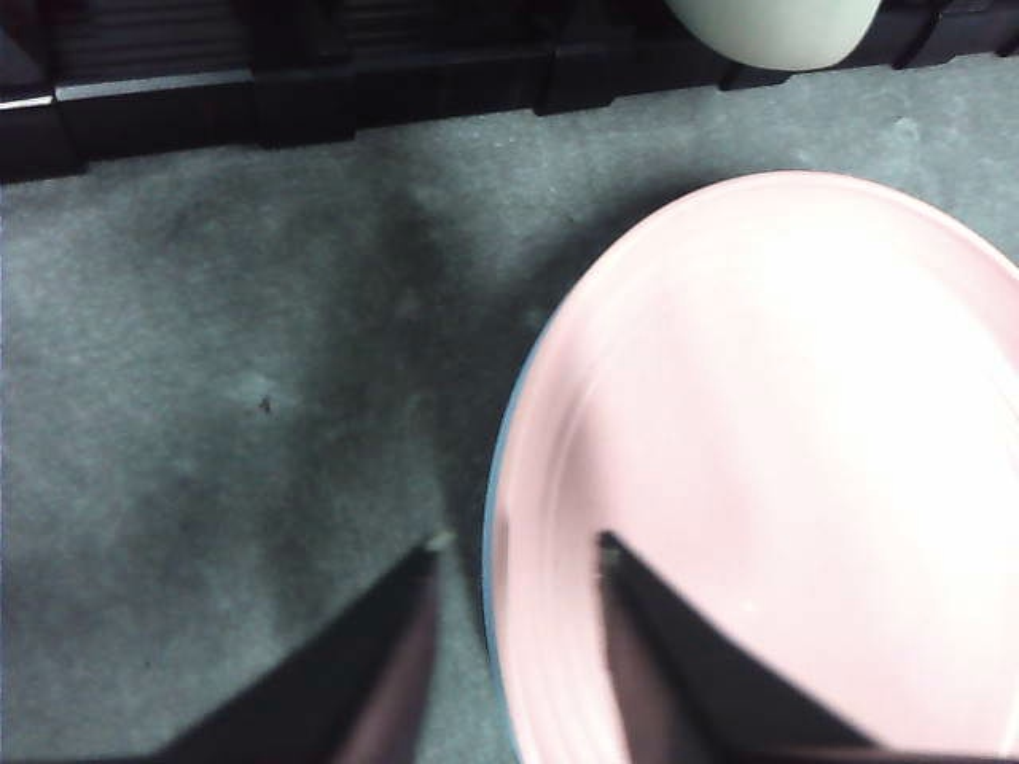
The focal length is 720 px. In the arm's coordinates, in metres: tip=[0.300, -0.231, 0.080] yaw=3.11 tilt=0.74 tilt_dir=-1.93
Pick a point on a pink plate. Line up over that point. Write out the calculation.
Pink plate: pixel (769, 393)
Spot straight below the gripper: (482, 571)
Error right in the image ≈ 0.086 m
Error up in the image ≈ 0.052 m
Image right, in the arm's axes = (cos(yaw), sin(yaw)) = (cos(3.11), sin(3.11)) = (-1.000, 0.032)
Image up, in the arm's axes = (-sin(yaw), cos(yaw)) = (-0.032, -1.000)
Move = error right · image right + error up · image up = 0.086 · (-1.000, 0.032) + 0.052 · (-0.032, -1.000) = (-0.088, -0.049) m
Goal = tip + move = (0.300, -0.231) + (-0.088, -0.049) = (0.212, -0.280) m
Length of the move = √((-0.088)² + (-0.049)²) = 0.101 m
Lined up before moving (within 0.02 m)? 0.101 ≥ 0.02, so no
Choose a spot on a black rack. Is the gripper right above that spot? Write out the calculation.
Black rack: pixel (104, 78)
Spot straight below the gripper: (482, 571)
Error right in the image ≈ -0.087 m
Error up in the image ≈ 0.100 m
Image right, in the arm's axes = (cos(yaw), sin(yaw)) = (cos(3.11), sin(3.11)) = (-1.000, 0.032)
Image up, in the arm's axes = (-sin(yaw), cos(yaw)) = (-0.032, -1.000)
Move = error right · image right + error up · image up = -0.087 · (-1.000, 0.032) + 0.100 · (-0.032, -1.000) = (0.084, -0.103) m
Goal = tip + move = (0.300, -0.231) + (0.084, -0.103) = (0.384, -0.334) m
Length of the move = √(0.084² + (-0.103)²) = 0.133 m
Lined up (within 0.02 m)? 0.133 ≥ 0.02, so no
